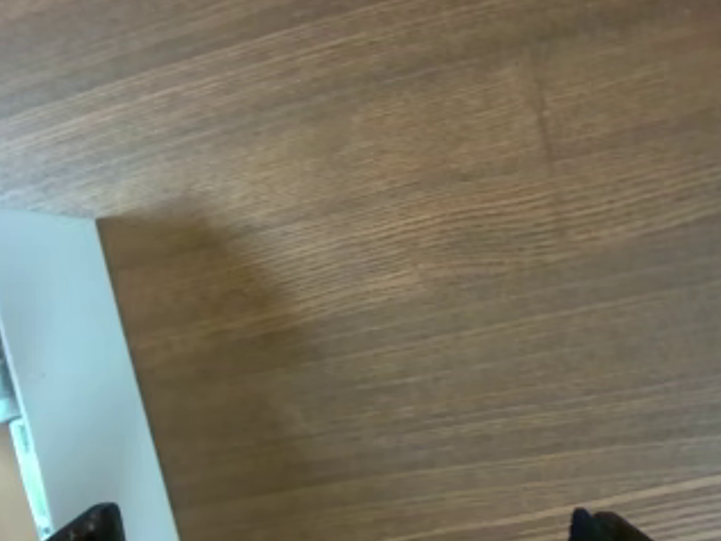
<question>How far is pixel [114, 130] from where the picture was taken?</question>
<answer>About 40.3 cm from the camera.</answer>
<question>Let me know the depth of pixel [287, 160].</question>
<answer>It's about 38.6 cm away.</answer>
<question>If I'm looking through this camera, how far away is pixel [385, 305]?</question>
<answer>Approximately 37.6 cm.</answer>
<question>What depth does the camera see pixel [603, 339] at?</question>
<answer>35.7 cm or so.</answer>
